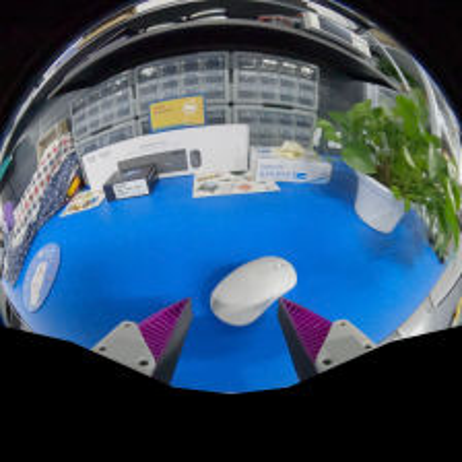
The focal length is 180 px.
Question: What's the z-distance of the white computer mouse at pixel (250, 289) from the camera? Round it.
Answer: Approx. 19 centimetres

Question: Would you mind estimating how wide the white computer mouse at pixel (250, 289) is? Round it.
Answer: Approx. 6 centimetres

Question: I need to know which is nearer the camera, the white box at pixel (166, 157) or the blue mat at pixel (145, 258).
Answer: The blue mat

